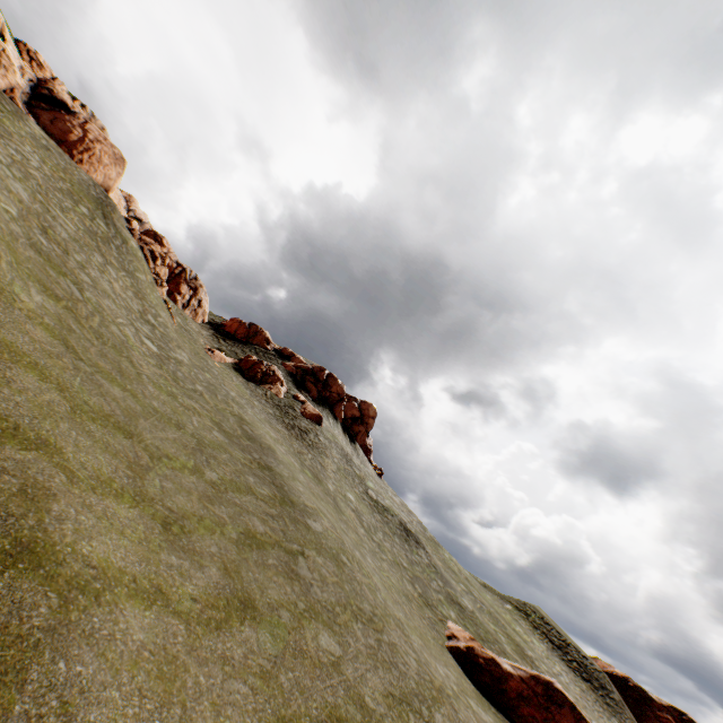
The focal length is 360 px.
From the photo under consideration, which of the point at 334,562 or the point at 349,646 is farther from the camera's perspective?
the point at 334,562

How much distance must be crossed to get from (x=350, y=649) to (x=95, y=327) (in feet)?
55.9

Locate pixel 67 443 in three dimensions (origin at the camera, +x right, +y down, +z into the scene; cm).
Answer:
(-770, 214, 945)

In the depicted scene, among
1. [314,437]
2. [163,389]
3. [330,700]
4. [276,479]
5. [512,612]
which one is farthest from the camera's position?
[512,612]

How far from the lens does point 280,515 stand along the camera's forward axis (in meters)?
16.9

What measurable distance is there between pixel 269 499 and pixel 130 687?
11538mm

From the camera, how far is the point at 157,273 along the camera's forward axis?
3691 cm

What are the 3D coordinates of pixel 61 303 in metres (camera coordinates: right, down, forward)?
(-12.70, -2.46, 15.31)

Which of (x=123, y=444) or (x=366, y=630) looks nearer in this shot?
(x=123, y=444)

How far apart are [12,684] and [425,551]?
35.6 m

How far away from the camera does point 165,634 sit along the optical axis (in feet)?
24.9

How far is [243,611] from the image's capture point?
10.1 m

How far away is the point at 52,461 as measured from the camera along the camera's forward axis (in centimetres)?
852

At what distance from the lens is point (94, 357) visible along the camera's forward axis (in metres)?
14.6

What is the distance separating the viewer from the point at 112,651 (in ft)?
20.7

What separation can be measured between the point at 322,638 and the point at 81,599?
25.7 feet

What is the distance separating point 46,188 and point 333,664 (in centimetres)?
3102

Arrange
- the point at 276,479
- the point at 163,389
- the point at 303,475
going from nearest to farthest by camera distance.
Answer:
1. the point at 163,389
2. the point at 276,479
3. the point at 303,475

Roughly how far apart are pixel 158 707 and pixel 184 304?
4461cm

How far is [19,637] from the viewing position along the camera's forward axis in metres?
5.37

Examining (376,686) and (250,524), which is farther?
(250,524)

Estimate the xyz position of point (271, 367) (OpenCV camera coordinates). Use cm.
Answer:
(-1066, 74, 4291)

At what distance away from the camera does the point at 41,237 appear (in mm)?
17656
